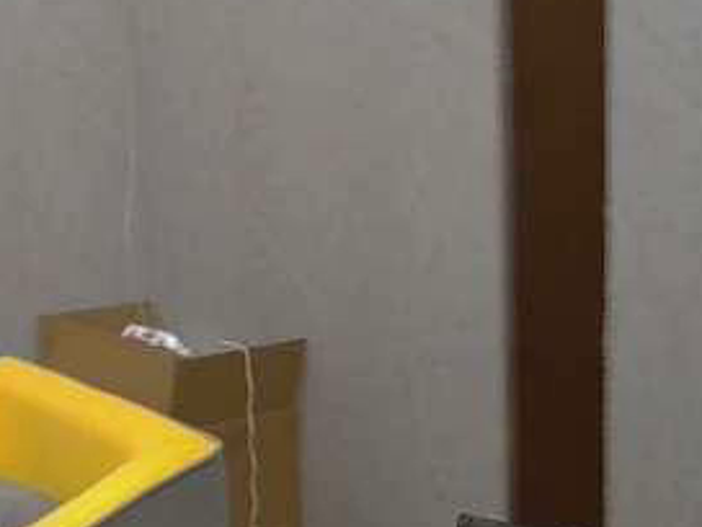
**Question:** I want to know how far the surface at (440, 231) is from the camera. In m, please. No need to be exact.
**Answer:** 1.7

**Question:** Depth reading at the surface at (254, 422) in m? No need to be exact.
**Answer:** 1.9

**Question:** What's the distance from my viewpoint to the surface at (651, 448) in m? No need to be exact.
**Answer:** 1.4

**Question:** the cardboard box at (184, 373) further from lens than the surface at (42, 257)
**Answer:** no

